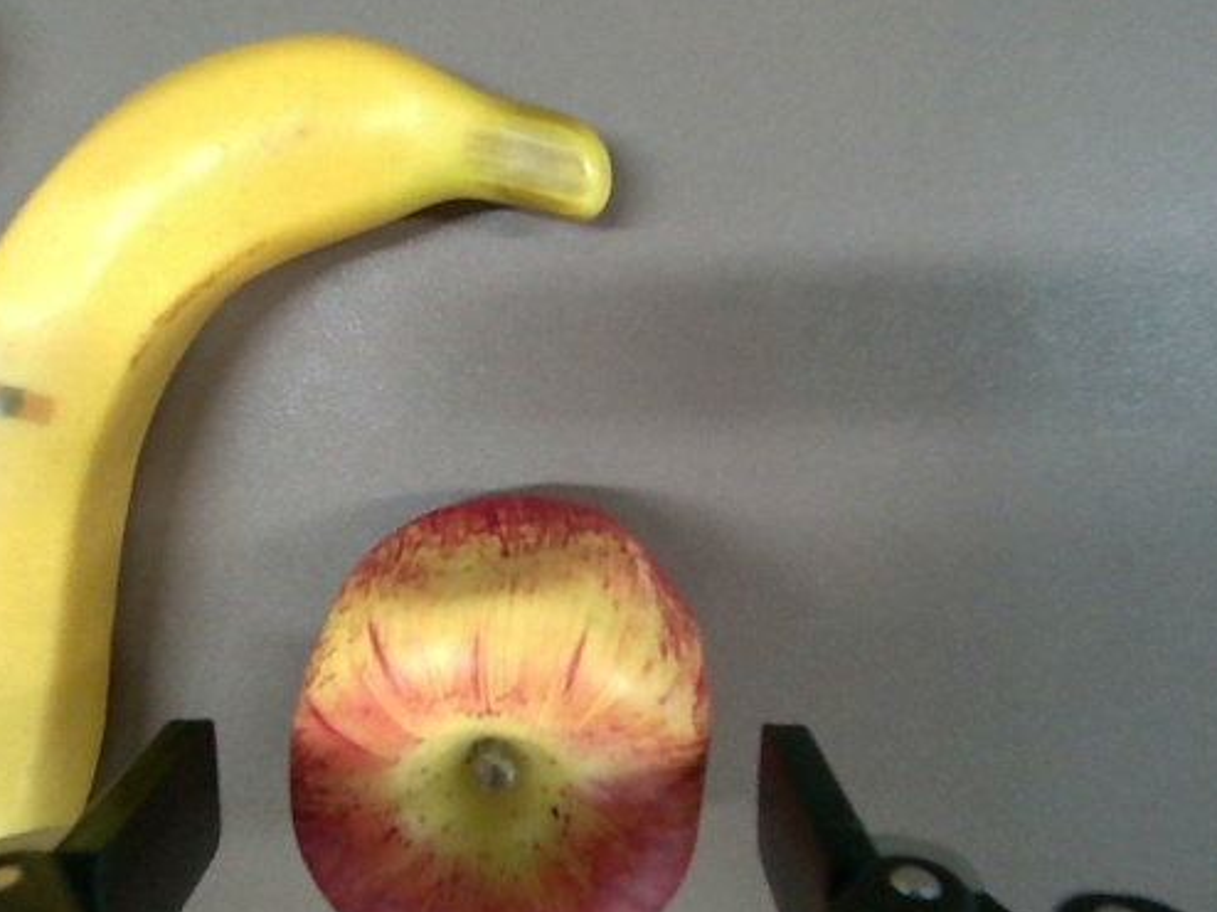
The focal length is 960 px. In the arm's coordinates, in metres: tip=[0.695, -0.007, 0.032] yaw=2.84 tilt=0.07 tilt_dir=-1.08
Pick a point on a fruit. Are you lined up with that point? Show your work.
Fruit: at (503, 716)
Where the gripper would land: (487, 780)
Offset right in the image ≈ 0.007 m
Offset up in the image ≈ 0.022 m
Image right, in the arm's axes = (cos(yaw), sin(yaw)) = (cos(2.84), sin(2.84)) = (-0.955, 0.297)
Image up, in the arm's axes = (-sin(yaw), cos(yaw)) = (-0.297, -0.955)
Move = offset right × image right + offset up × image up = 0.007 × (-0.955, 0.297) + 0.022 × (-0.297, -0.955) = (-0.013, -0.019) m
Goal = tip + move = (0.695, -0.007) + (-0.013, -0.019) = (0.682, -0.026) m
Distance to move = √((-0.013)² + (-0.019)²) = 0.023 m
Lined up (within 0.02 m)? 0.023 ≥ 0.02, so no
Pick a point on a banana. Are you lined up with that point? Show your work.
Banana: at (274, 149)
Where the gripper would land: (487, 780)
Offset right in the image ≈ -0.033 m
Offset up in the image ≈ 0.109 m
Image right, in the arm's axes = (cos(yaw), sin(yaw)) = (cos(2.84), sin(2.84)) = (-0.955, 0.297)
Image up, in the arm's axes = (-sin(yaw), cos(yaw)) = (-0.297, -0.955)
Move = offset right × image right + offset up × image up = -0.033 × (-0.955, 0.297) + 0.109 × (-0.297, -0.955) = (-0.001, -0.114) m
Goal = tip + move = (0.695, -0.007) + (-0.001, -0.114) = (0.694, -0.121) m
Distance to move = √((-0.001)² + (-0.114)²) = 0.114 m
Lined up (within 0.02 m)? 0.114 ≥ 0.02, so no
